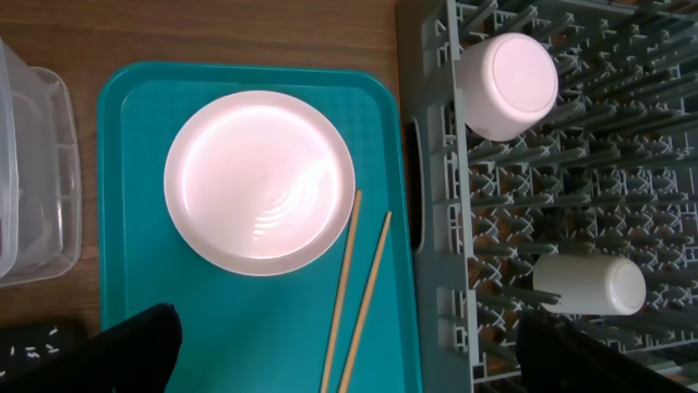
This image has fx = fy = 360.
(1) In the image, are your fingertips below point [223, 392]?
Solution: no
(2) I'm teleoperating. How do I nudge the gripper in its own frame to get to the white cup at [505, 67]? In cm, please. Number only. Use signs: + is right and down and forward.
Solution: [+16.0, -3.3, +31.4]
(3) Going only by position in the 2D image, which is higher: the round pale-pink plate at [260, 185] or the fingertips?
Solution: the round pale-pink plate at [260, 185]
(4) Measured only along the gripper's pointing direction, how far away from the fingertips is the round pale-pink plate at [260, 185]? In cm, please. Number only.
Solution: 26.6
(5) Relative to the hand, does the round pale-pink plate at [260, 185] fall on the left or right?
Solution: left
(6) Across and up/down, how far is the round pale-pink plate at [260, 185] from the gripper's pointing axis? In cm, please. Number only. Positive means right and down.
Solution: [-9.4, +7.8]
